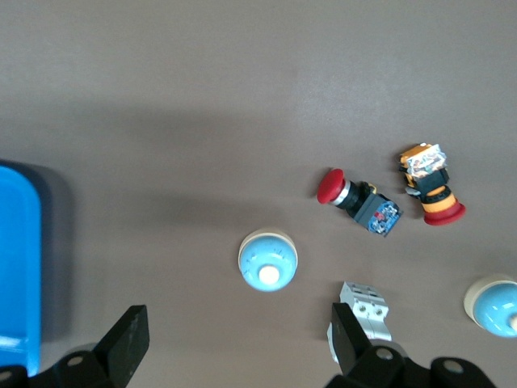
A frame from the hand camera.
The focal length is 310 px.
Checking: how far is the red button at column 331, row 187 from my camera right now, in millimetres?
295 mm

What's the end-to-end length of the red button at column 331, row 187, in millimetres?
38 mm

